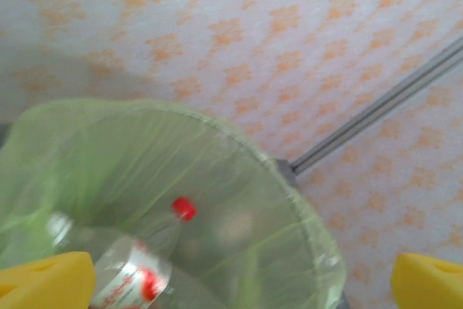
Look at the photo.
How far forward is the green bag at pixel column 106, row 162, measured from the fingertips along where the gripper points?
18.6 cm
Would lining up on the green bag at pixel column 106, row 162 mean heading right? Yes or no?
No
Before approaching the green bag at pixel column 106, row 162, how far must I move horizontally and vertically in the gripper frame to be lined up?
13.2 cm to the left, 6.0 cm down
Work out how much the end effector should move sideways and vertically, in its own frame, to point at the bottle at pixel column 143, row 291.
9.1 cm to the left, 16.1 cm down
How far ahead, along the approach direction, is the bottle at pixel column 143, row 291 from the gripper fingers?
12.2 cm
